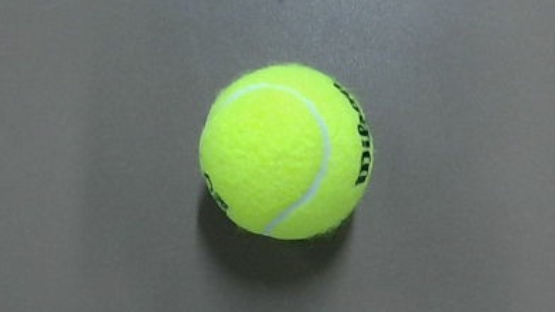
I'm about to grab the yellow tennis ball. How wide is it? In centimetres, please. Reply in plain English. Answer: The breadth of the yellow tennis ball is about 6.6 cm.
